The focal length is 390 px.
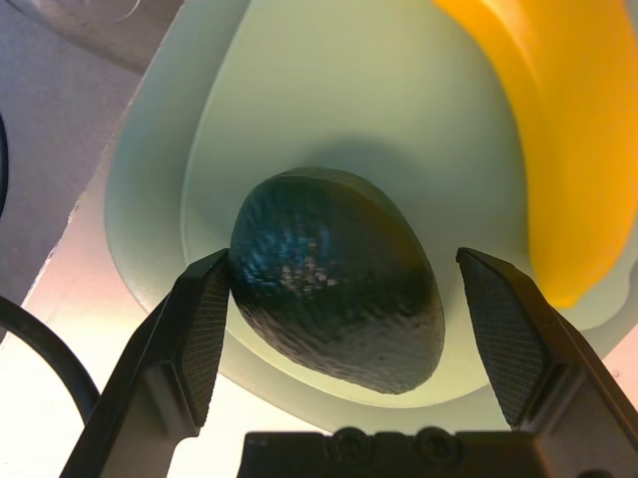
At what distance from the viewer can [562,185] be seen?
0.14 metres

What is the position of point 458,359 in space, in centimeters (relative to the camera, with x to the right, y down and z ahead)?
(6.5, 5.5, 17.6)

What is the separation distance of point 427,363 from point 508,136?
0.09 meters

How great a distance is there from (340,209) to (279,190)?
20 millimetres

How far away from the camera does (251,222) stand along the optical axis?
0.12m

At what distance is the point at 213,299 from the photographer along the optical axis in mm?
106

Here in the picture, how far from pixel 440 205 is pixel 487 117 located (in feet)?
0.12

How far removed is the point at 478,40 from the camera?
13.6 cm

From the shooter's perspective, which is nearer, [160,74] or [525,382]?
[525,382]

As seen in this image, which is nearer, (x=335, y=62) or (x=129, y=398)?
(x=129, y=398)

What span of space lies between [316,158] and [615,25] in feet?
0.34

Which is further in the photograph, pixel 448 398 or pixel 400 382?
pixel 448 398

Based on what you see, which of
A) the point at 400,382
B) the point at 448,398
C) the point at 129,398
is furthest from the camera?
the point at 448,398

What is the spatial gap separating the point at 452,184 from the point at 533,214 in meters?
0.03

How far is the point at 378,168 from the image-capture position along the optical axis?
0.16m

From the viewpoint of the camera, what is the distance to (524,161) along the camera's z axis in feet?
0.49

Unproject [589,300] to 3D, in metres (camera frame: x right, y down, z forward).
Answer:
(0.119, 0.026, 0.167)

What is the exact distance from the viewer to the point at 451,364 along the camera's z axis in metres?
0.18

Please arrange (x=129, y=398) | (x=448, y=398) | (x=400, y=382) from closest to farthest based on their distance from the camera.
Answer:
(x=129, y=398) → (x=400, y=382) → (x=448, y=398)

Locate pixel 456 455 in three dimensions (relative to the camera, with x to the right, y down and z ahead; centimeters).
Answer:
(2.2, 3.4, 6.0)

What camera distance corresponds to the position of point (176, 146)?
0.521ft

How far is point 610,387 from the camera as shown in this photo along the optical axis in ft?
0.23

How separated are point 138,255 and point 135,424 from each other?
0.383 feet
